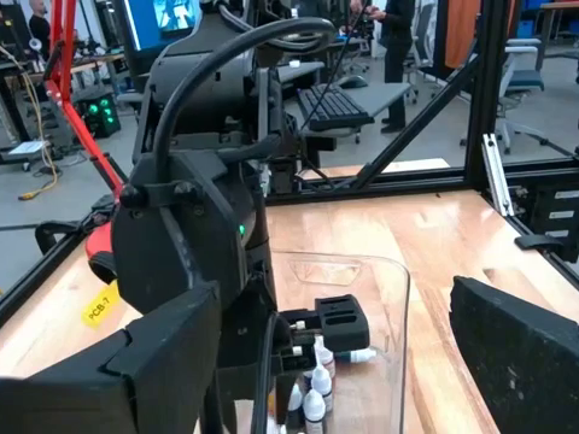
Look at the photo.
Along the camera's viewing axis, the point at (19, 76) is 142 in out.
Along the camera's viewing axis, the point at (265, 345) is 8 in out.
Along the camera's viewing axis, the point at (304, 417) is 13 in out.
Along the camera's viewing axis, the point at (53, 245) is 27 in out.
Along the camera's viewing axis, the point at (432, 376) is 15 in out.
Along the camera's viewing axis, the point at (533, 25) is 176 in out.
